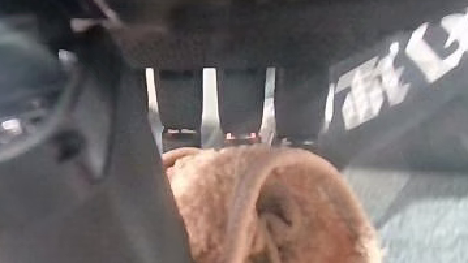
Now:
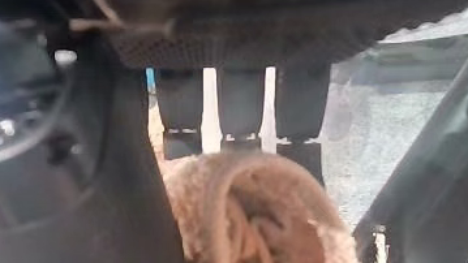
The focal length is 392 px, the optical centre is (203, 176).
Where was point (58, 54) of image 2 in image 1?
moved
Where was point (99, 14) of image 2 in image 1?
on the gripper
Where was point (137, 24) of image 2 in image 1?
on the gripper
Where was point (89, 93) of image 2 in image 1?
on the gripper
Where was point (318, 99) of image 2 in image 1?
on the gripper
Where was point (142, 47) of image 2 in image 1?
on the gripper
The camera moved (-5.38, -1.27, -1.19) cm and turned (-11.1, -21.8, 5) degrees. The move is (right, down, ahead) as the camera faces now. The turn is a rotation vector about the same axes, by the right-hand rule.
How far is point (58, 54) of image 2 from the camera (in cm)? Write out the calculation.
Match in image 1: it moved, so can't triangulate
Estimated depth ≈ 5.5 cm
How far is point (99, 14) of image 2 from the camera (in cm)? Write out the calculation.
Match in image 1: it moves with the camera, so can't triangulate
Estimated depth ≈ 5.5 cm
